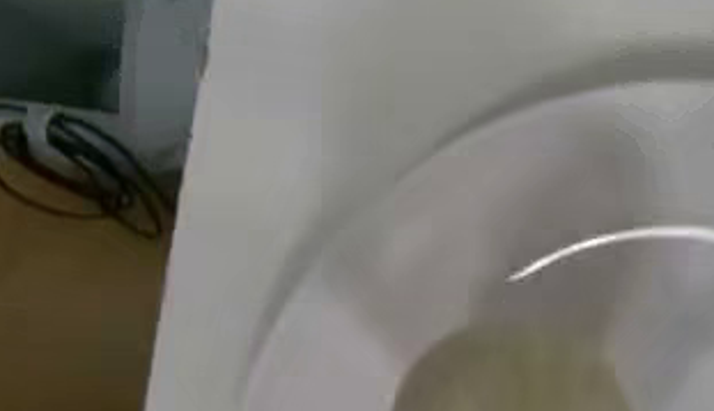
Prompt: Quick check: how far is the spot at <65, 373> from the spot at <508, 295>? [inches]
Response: 39.6 in

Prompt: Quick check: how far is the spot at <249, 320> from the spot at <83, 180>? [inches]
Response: 29.7 in

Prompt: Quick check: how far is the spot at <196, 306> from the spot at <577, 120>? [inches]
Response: 6.3 in

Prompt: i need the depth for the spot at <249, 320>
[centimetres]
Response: 30.0 cm

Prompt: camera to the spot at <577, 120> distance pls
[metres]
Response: 0.257 m

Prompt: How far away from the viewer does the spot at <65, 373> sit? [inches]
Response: 44.7 in

